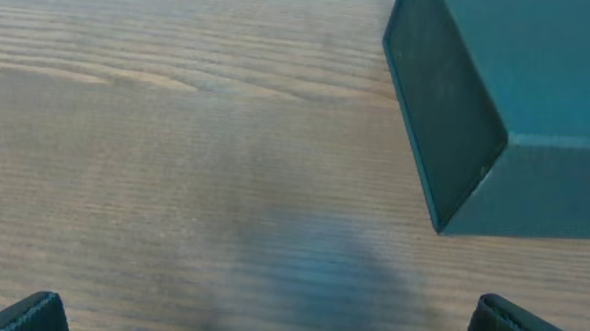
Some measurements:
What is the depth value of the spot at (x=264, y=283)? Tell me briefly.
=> 22.3 cm from the camera.
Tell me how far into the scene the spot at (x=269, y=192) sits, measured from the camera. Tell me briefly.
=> Its depth is about 25.8 cm.
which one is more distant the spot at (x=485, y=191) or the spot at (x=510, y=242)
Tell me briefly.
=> The spot at (x=510, y=242) is further.
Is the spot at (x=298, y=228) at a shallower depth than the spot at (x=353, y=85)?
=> Yes
